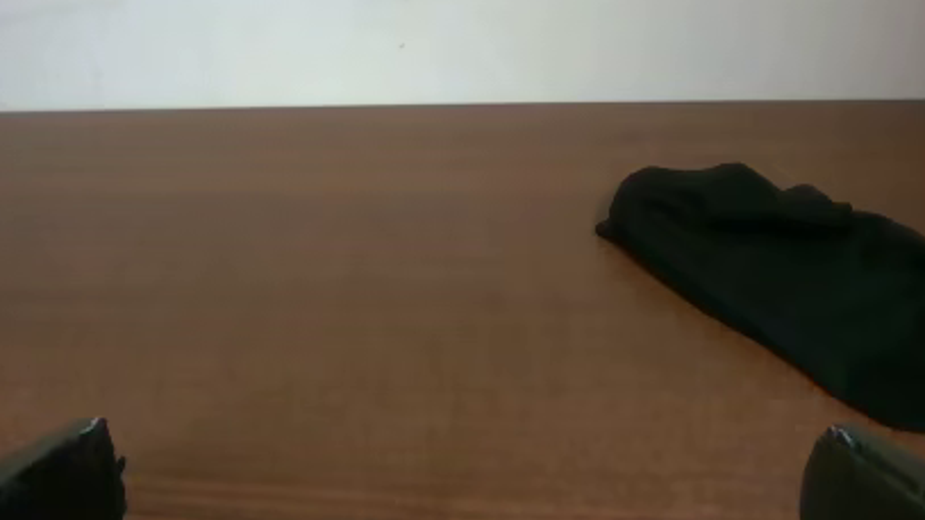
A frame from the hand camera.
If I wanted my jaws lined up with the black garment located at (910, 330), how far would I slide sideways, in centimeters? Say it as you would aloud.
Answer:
Right by twenty-one centimetres.
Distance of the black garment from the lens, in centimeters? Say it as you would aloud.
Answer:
Thirty-four centimetres.
